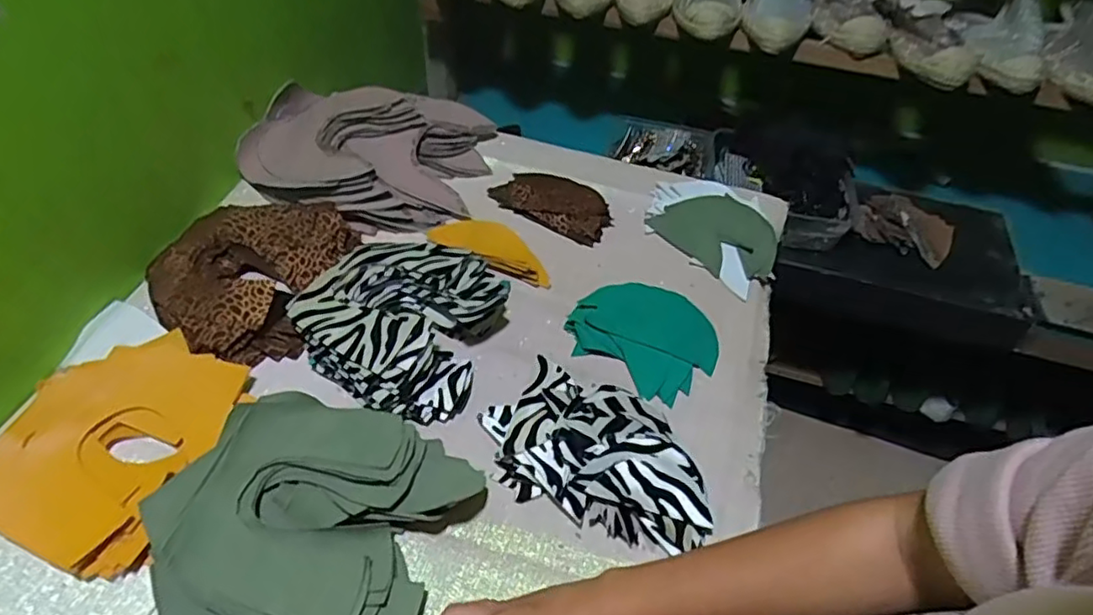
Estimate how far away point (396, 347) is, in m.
0.56
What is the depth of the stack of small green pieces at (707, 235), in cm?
71.9
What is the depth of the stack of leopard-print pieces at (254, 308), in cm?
63.2
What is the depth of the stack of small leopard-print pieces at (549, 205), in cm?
74.6
